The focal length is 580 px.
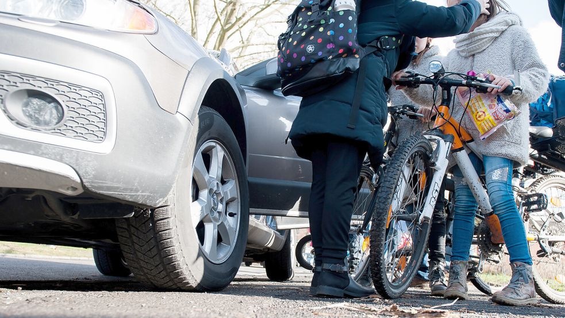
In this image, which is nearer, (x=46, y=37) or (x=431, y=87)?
(x=46, y=37)

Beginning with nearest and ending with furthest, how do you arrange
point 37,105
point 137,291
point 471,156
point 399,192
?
point 37,105
point 137,291
point 399,192
point 471,156

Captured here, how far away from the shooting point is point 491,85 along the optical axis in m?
3.34

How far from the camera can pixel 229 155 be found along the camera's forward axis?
10.3 feet

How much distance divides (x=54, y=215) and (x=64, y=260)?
6.18 m

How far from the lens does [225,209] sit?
10.2 ft

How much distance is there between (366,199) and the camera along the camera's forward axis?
3496 mm

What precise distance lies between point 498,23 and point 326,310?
2.37 meters

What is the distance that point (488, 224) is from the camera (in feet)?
13.2

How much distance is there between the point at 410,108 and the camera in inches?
152

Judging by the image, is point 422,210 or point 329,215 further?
point 422,210

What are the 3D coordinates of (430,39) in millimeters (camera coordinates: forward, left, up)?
(4418, -1119, 906)

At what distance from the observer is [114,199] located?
2162mm

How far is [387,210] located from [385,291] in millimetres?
416

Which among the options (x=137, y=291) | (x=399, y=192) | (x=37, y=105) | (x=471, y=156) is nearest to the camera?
(x=37, y=105)

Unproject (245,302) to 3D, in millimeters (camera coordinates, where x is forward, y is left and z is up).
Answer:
(2252, 142, -553)

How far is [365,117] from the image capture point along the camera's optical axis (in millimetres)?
2805

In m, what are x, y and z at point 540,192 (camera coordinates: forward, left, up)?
(4.73, -2.09, -0.28)

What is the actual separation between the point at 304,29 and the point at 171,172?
1.02m

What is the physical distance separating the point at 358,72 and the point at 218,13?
13866mm

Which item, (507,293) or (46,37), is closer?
(46,37)

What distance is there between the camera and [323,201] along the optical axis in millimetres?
2916

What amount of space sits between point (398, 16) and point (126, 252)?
1732mm
